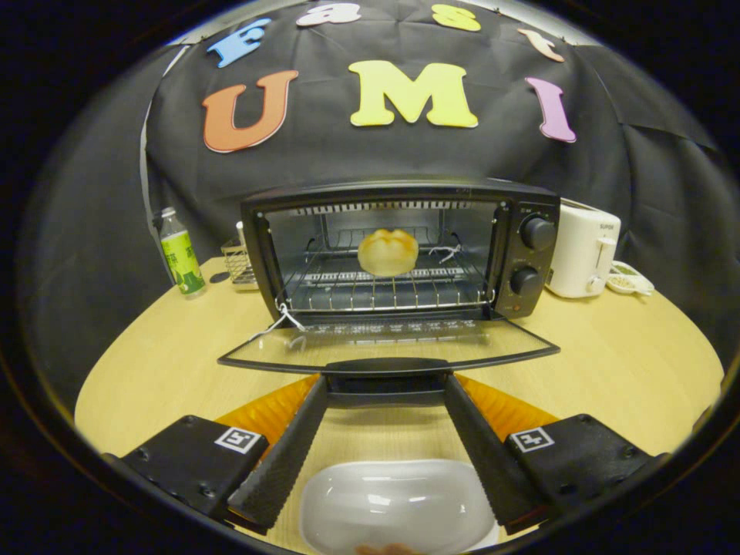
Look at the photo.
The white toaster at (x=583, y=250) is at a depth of 27.3 centimetres.
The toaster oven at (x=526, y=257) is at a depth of 23.5 centimetres.
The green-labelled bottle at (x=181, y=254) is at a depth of 37.7 centimetres.
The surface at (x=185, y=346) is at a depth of 29.6 centimetres.
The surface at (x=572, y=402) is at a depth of 16.3 centimetres.
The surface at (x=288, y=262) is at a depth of 29.7 centimetres.
